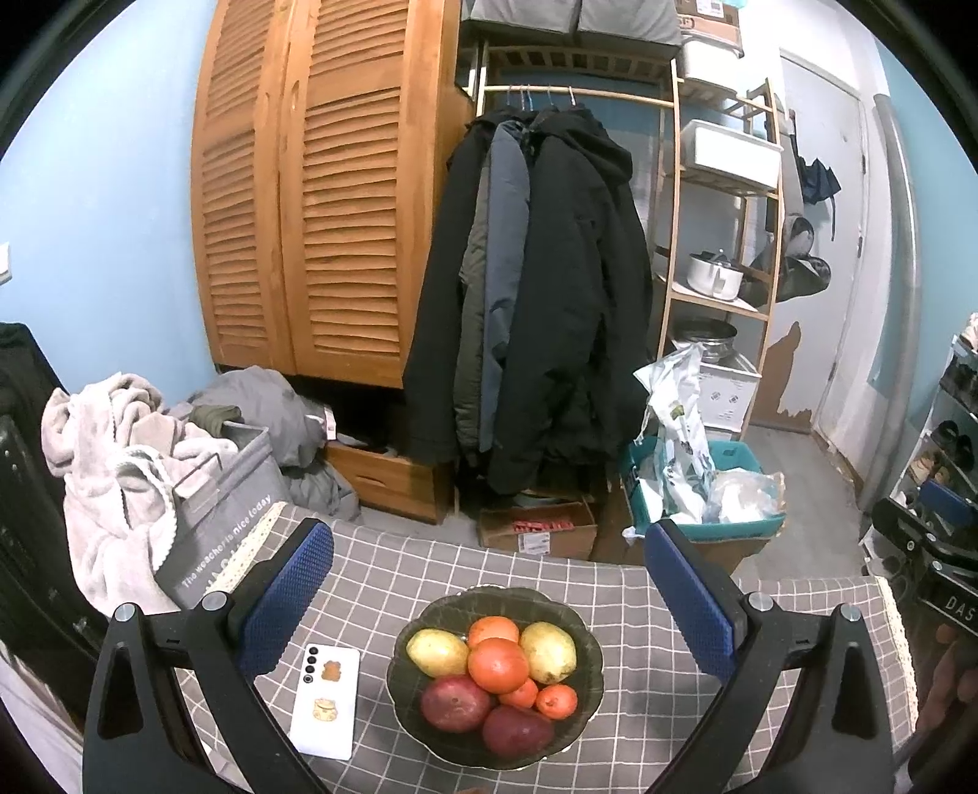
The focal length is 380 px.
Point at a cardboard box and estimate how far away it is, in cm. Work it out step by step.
Position in the image: (497, 533)
Edges: (479, 519), (596, 532)
Apparent size = sqrt((596 - 479)^2 + (532 - 519)^2) = 118 px
True size ≈ 29.4 cm
Depth = focal length * true size / apparent size = 380 * 29.4 / 118 = 94.7 cm
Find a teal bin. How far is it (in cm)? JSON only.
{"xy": [728, 456], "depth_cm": 79.9}
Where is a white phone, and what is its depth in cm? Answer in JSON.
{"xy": [324, 710], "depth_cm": 29.6}
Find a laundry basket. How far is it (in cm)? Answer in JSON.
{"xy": [225, 508], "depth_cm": 46.5}
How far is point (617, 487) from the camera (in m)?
0.790
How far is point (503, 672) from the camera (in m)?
0.304
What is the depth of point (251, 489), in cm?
51.9
